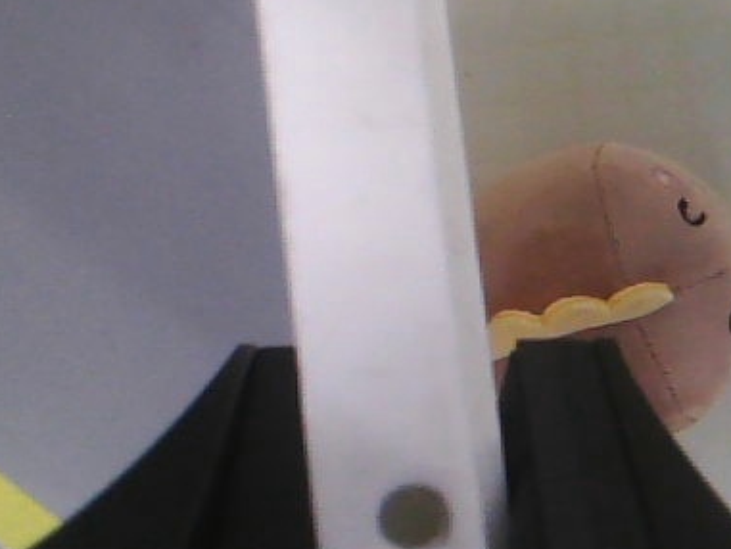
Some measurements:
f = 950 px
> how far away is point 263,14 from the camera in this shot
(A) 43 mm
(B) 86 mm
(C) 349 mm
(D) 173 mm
B
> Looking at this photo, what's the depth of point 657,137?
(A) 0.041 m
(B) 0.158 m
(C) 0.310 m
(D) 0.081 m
C
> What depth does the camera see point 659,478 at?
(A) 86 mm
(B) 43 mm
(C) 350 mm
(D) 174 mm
A
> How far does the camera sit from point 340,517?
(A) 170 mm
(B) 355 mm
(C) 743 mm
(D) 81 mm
D
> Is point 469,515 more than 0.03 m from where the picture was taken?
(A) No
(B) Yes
B
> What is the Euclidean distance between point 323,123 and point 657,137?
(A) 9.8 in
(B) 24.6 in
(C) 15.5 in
A
